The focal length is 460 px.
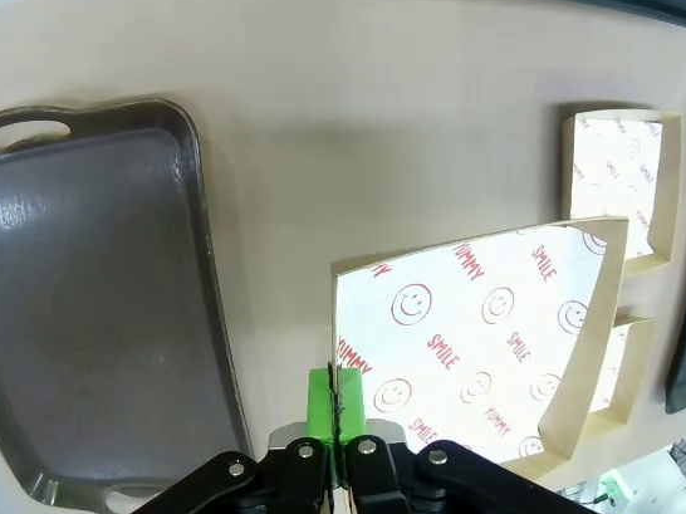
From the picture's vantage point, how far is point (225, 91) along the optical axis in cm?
30.1

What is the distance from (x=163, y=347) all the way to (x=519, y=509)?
0.331m

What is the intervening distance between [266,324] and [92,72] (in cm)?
24.1

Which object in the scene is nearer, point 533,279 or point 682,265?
point 533,279

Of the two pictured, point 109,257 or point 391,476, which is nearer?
point 391,476

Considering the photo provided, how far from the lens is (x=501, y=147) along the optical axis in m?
0.340

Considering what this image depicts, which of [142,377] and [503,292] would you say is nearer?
[503,292]

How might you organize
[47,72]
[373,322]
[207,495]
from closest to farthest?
[207,495] < [373,322] < [47,72]

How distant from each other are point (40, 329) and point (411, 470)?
367mm

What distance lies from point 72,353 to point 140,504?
0.650ft

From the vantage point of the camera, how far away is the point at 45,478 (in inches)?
15.64

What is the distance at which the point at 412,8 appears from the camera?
29.6 centimetres

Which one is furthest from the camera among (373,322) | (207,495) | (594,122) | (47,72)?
(594,122)

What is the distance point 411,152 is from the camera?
33.3cm

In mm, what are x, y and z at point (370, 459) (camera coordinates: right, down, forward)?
(6, 46, 97)

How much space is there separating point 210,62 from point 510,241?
0.242m

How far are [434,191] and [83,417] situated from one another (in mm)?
381

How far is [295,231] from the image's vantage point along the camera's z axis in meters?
0.343

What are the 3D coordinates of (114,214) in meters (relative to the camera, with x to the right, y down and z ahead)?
(-0.172, -0.032, 0.314)

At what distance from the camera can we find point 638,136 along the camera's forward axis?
350 millimetres

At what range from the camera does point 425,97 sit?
32.0 cm

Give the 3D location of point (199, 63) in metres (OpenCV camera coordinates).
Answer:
(-0.102, -0.136, 0.291)

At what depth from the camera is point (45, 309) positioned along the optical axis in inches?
12.97
